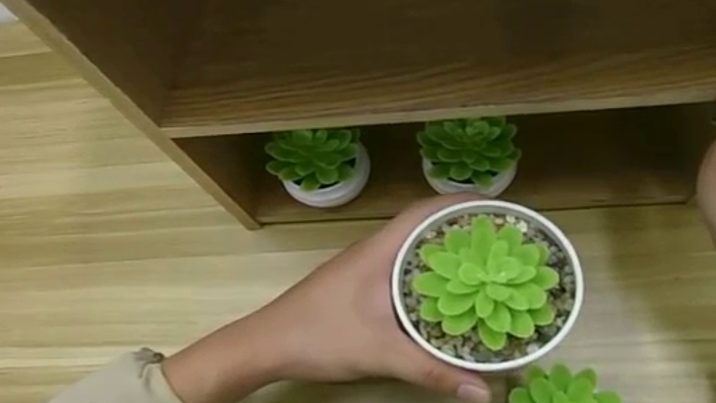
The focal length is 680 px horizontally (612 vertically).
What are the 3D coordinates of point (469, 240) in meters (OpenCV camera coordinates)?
(0.053, 0.020, 0.319)

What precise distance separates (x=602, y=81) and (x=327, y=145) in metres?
0.179

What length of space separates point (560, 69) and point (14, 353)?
430mm

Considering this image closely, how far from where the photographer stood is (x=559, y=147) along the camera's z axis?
47.1cm

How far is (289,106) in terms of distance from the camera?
1.138 feet

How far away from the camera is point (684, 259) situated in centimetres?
44.4

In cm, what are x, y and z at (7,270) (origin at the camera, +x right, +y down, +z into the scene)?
(-26.7, 5.7, 53.2)

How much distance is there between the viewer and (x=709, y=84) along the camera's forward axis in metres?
0.311

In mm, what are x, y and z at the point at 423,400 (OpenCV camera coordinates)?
(41, 138, 437)

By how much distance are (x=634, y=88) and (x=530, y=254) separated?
103mm

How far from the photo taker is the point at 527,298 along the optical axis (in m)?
0.307

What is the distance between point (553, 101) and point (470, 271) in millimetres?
100

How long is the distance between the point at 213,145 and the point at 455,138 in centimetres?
14.9

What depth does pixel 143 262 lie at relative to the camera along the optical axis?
0.517 metres

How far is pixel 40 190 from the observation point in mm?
559

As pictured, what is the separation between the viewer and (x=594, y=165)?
1.531 feet

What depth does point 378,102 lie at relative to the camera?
0.339 metres
